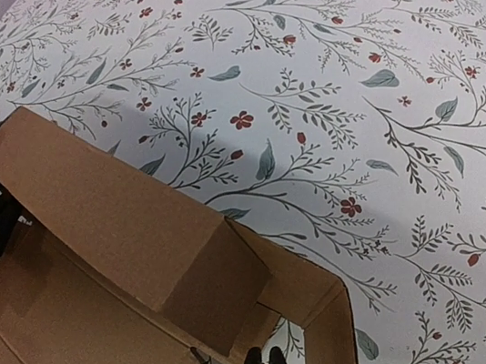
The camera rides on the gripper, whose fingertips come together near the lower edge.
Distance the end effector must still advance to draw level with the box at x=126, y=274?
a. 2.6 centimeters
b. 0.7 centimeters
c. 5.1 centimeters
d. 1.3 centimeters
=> a. 2.6 centimeters
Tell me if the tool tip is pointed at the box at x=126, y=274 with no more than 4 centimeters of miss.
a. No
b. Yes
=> a. No
